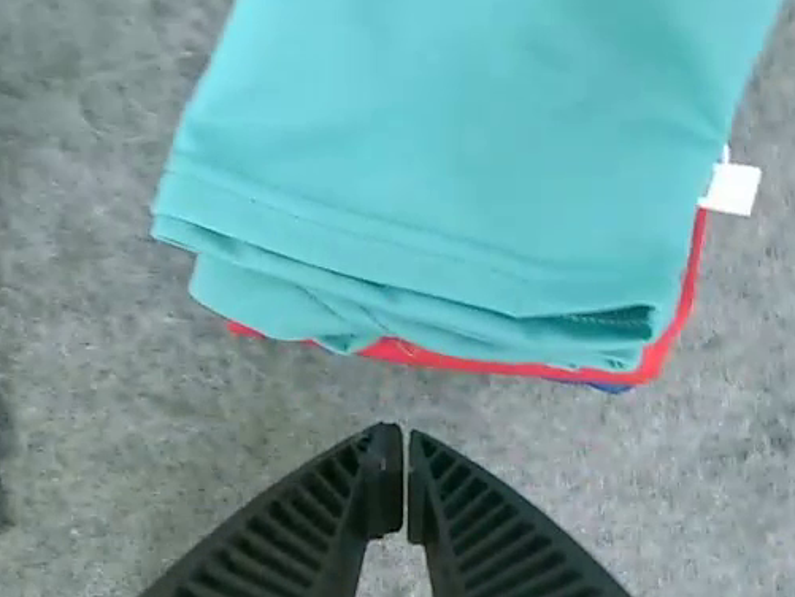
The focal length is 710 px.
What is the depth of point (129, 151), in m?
0.24
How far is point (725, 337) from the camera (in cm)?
29.7
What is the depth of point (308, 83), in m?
0.19
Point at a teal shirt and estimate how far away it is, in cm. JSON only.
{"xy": [472, 140], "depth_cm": 19.4}
